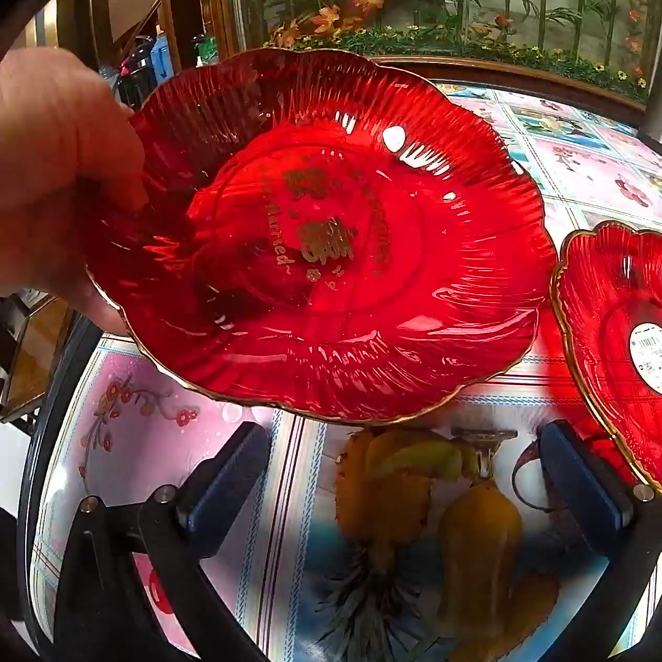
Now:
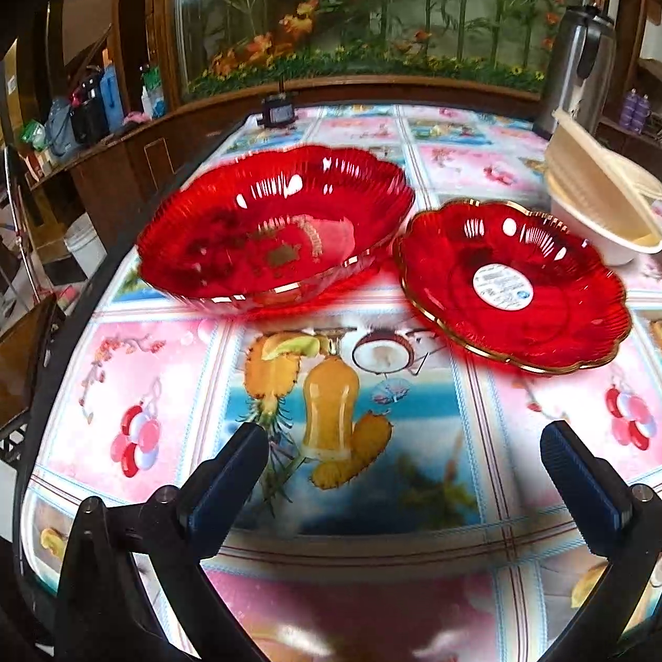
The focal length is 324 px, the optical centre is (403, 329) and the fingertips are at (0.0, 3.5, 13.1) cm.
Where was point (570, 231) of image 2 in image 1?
out of view
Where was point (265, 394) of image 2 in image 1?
[374, 540]
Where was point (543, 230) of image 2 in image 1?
out of view
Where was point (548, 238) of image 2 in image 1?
out of view
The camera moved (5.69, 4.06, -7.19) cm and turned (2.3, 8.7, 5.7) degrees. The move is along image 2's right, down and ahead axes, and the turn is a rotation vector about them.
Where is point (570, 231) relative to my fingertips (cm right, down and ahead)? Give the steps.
Match in image 1: out of view, so can't triangulate
Depth ≈ 23.2 cm
Right of the camera ≈ 13.8 cm
Down from the camera ≈ -8.1 cm
From the fingertips = (right, down, depth) - fingertips = (13.8, -8.1, 23.2) - (0.0, 3.5, 13.1) = (13.8, -11.6, 10.1) cm
Between the fingers? no
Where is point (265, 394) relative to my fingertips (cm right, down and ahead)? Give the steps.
Match in image 1: (374, 540)
Lens distortion: too large to triangulate
Depth ≈ 15.7 cm
Right of the camera ≈ -7.2 cm
Down from the camera ≈ 3.4 cm
From the fingertips = (right, down, depth) - fingertips = (-7.2, 3.4, 15.7) - (0.0, 3.5, 13.1) = (-7.2, -0.1, 2.6) cm
Between the fingers? no
